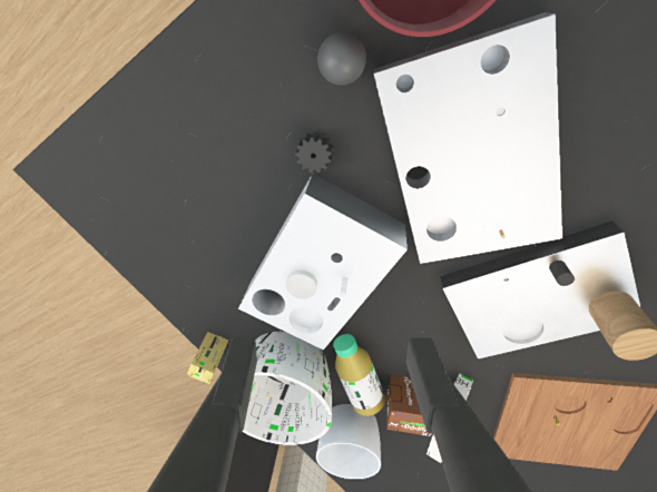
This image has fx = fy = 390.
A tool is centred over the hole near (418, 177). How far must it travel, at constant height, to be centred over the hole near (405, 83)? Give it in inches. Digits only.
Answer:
3.6
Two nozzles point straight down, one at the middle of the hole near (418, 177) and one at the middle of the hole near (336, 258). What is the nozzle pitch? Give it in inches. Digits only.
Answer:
4.5
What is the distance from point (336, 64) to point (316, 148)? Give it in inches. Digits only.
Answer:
3.4
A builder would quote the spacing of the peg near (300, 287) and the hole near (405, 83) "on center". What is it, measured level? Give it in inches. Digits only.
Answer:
9.1
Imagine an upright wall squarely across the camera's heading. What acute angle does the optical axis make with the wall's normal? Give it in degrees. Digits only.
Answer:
56
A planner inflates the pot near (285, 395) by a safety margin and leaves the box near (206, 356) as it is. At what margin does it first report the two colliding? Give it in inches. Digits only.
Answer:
0.8
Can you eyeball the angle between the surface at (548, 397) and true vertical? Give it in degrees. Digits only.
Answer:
89
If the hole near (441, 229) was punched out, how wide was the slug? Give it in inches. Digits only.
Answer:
1.3
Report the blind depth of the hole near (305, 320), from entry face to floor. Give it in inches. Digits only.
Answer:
0.4
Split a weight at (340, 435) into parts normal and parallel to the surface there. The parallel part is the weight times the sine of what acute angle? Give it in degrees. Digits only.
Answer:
89
